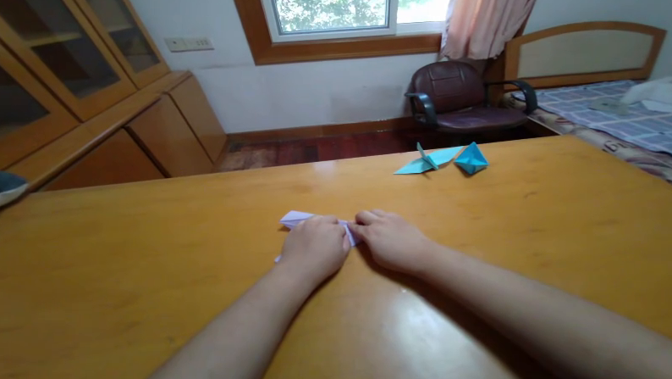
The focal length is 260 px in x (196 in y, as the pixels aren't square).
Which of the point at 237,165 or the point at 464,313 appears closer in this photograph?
the point at 464,313

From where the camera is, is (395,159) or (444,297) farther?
(395,159)

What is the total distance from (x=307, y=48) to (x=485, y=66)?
3.777 ft

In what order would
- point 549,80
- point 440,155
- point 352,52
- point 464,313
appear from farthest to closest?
point 549,80 > point 352,52 > point 440,155 > point 464,313

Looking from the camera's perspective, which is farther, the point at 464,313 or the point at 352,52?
the point at 352,52

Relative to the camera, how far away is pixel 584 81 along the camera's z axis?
163.8 centimetres

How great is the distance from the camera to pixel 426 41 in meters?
1.363

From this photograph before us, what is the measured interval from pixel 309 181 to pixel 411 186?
21.8cm

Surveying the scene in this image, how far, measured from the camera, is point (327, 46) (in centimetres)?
139.5

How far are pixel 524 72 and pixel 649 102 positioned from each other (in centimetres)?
64.3

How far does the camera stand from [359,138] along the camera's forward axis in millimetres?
1902

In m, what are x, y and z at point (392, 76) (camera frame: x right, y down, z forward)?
(0.381, -0.998, 1.605)

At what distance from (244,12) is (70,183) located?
130.9cm

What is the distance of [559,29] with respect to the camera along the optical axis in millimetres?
1251

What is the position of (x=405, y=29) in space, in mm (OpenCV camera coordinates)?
(412, -1241, 1327)

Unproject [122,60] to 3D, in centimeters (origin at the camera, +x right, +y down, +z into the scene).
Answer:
(-95.5, -75.0, 106.8)

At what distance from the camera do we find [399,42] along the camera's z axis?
1.371 m

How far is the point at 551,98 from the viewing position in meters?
1.459

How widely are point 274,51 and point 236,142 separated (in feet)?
3.006

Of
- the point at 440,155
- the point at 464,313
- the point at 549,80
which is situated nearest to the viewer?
the point at 464,313

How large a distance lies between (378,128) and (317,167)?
1431 mm

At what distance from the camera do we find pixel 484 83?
5.002 feet

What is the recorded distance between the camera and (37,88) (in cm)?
75.2
